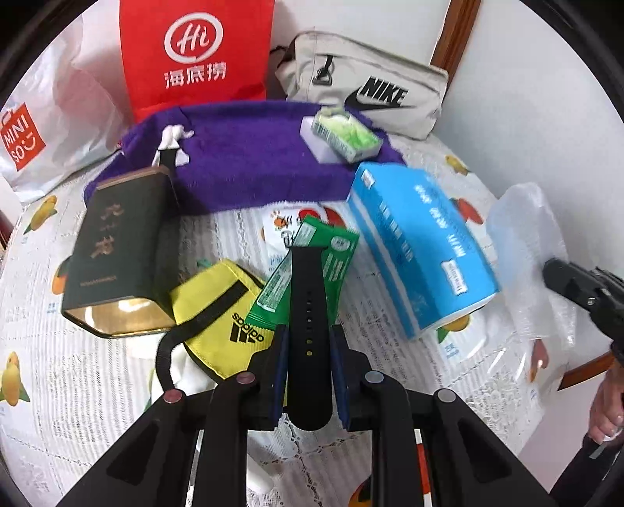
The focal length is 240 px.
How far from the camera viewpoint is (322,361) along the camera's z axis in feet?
0.356

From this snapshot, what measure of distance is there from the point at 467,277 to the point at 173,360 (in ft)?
0.687

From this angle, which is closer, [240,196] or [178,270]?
[178,270]

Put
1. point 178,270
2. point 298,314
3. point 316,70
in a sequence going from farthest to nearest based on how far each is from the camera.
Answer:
point 316,70
point 178,270
point 298,314

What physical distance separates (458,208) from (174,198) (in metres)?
0.358

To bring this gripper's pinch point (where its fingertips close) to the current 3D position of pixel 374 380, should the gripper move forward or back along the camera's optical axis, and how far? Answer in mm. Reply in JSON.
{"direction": "back", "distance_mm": 55}

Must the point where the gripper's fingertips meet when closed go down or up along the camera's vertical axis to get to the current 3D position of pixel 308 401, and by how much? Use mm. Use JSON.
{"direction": "down", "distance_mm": 24}

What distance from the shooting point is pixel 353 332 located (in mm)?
180

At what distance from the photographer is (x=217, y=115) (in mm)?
296

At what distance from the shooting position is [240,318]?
152mm

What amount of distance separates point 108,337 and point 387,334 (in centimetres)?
23.0

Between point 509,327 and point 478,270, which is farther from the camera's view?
point 509,327

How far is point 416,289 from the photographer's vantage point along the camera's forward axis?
16.2 centimetres

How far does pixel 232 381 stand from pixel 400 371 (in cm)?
14.0

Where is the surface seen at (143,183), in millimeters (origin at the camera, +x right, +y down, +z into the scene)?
(-127, -68, 144)

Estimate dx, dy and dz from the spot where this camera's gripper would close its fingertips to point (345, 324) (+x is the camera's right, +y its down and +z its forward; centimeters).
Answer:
(3.0, 0.7, 5.2)

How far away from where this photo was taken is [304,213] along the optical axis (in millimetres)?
228

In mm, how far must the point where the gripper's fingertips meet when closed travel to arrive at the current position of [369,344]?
70

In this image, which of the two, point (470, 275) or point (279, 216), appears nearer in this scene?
point (470, 275)

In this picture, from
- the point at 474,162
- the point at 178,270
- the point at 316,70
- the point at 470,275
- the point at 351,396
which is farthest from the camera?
the point at 474,162

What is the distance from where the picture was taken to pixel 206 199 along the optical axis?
20.2 cm

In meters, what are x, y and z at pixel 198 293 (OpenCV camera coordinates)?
(-0.071, 0.015, 0.144)

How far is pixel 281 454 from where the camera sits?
0.406ft

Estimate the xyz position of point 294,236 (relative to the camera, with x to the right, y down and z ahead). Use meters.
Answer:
(-0.012, -0.030, 0.213)

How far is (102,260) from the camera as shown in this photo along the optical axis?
0.354 feet

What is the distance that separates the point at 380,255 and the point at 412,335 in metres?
0.075

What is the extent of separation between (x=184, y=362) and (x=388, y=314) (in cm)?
15.9
